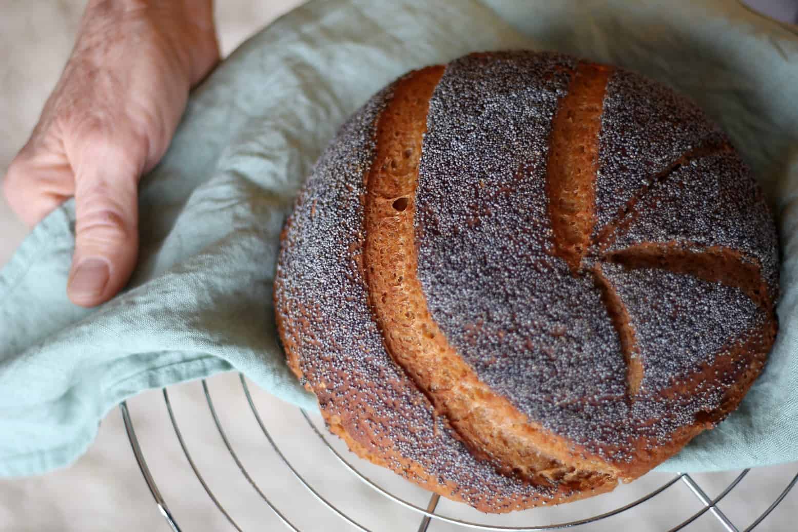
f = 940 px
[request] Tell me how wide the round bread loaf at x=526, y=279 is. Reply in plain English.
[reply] My estimate is 7.5 inches.
